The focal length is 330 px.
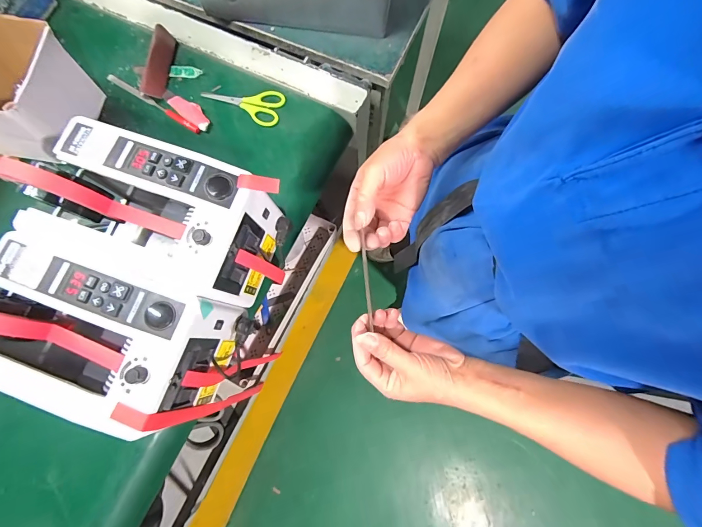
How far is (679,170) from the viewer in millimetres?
144

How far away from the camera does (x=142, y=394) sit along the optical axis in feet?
0.960

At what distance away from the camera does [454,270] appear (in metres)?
0.360

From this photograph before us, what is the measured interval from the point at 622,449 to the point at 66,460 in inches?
22.99

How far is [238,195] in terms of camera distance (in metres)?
0.331

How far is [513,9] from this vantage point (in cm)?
29.9

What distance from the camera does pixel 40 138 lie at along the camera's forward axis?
43.2 cm

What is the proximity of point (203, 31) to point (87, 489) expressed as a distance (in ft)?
2.177

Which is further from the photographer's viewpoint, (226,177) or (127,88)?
(127,88)

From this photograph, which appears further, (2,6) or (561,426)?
(2,6)

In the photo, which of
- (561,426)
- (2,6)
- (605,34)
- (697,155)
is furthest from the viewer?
(2,6)

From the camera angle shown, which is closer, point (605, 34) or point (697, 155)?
point (697, 155)

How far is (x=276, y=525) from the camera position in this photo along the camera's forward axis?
1082mm

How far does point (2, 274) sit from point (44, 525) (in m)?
0.310

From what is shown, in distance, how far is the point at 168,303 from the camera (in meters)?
0.307

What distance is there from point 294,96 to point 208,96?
0.135m

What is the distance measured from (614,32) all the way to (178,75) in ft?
1.891

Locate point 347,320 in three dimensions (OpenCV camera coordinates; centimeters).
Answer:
(-1.2, 20.9, 121.6)

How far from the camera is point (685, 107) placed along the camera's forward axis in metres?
0.140

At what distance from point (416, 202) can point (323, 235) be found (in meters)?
0.509

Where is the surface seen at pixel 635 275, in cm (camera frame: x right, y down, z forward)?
(13.5, 0.5, 15.8)

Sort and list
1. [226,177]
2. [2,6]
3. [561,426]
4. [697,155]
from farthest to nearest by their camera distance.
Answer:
[2,6] → [226,177] → [561,426] → [697,155]

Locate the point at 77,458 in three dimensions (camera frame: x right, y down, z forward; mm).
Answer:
(-336, 240, 408)
